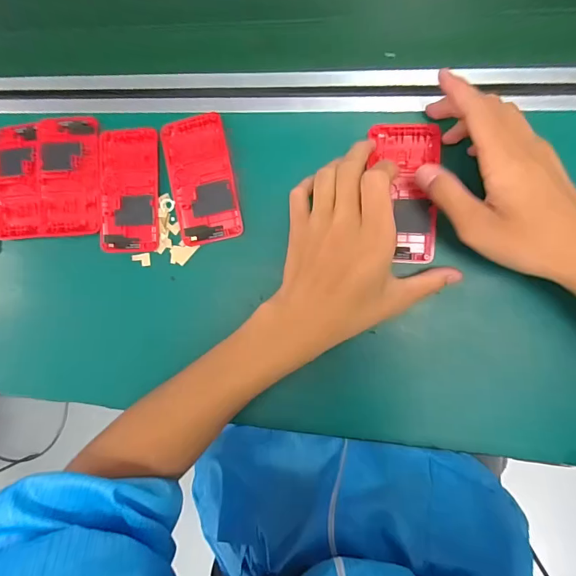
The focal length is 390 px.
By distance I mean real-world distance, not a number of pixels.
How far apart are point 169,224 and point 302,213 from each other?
0.143 metres

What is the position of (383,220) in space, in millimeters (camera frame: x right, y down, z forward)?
(71, -51, 294)

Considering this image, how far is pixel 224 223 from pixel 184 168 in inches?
2.67

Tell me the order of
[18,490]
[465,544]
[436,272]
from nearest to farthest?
[18,490], [436,272], [465,544]

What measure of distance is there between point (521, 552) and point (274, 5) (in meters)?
1.243

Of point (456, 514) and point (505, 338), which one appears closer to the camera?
point (505, 338)

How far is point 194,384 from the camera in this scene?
0.315 meters

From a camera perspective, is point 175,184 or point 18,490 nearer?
point 18,490

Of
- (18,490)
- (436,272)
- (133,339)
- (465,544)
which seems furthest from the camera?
(133,339)

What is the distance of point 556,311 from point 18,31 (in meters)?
1.503

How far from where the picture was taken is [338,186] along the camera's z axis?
12.26 inches

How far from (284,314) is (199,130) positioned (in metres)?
0.203

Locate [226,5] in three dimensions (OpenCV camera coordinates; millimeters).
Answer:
(-162, -744, 1000)

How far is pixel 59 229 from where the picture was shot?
15.12 inches

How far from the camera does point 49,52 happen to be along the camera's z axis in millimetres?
1121

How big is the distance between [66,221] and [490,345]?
1.391ft

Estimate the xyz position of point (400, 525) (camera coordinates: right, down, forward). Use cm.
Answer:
(10.3, 21.8, 37.6)

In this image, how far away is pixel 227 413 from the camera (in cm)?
32.0

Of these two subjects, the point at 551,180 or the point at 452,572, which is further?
the point at 452,572

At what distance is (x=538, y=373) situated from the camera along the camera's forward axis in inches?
13.77

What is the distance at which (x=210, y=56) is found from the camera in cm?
104.8

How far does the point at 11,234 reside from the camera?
15.69 inches

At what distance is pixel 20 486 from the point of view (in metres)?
0.264
